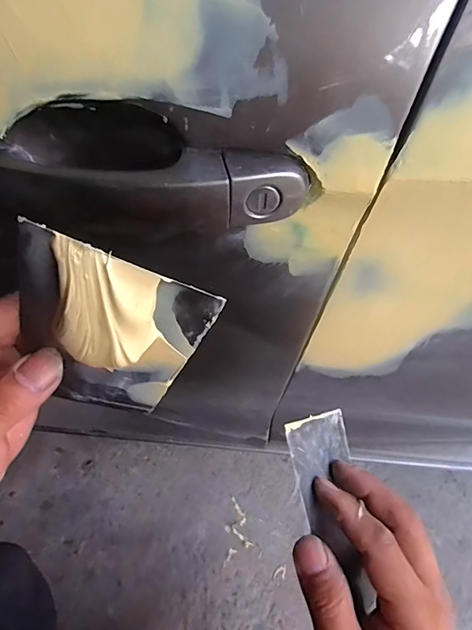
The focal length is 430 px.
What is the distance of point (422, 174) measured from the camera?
0.239m

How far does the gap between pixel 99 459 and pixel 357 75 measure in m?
0.900

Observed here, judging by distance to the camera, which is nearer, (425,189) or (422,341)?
(425,189)

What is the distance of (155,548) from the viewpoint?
2.799ft

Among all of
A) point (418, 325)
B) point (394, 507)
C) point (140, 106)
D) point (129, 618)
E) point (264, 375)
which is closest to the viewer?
point (140, 106)

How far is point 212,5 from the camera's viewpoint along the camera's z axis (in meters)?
0.195

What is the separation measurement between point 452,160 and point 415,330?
16.2 cm

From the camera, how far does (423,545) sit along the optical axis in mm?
236

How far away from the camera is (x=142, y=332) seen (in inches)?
6.65

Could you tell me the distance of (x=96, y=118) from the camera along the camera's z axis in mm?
236

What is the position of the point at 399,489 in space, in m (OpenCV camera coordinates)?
(0.357, 0.381, 0.952)

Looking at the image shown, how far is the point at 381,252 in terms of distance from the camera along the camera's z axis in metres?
0.293

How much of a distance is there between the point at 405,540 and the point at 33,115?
305mm

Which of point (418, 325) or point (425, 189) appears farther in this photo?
point (418, 325)

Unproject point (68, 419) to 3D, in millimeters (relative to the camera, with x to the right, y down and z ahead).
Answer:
(-313, 196, 798)

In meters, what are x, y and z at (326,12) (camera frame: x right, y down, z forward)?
(0.040, -0.134, 0.196)

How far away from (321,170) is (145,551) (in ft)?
2.780

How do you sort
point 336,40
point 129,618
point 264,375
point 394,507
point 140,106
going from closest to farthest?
point 336,40, point 140,106, point 394,507, point 264,375, point 129,618

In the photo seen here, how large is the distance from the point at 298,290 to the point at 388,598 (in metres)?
0.190

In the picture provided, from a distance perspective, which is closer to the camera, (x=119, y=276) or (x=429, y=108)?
(x=119, y=276)

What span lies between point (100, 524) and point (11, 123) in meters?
0.794

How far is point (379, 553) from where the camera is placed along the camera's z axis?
0.219 m

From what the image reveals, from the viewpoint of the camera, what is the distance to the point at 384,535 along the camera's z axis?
0.224m
